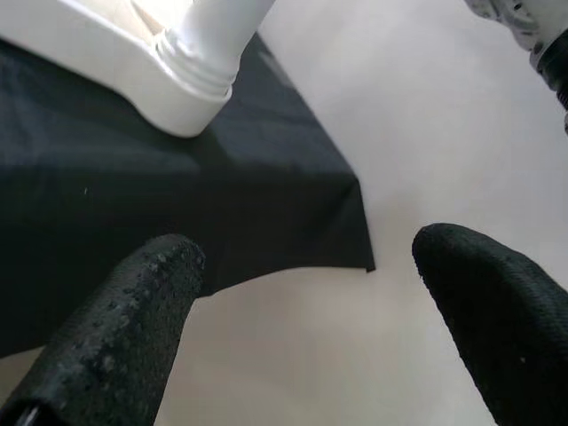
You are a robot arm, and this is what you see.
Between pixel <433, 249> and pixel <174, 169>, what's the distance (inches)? 6.8
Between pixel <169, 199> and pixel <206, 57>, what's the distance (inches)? 3.4
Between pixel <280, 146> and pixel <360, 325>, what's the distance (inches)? 9.7
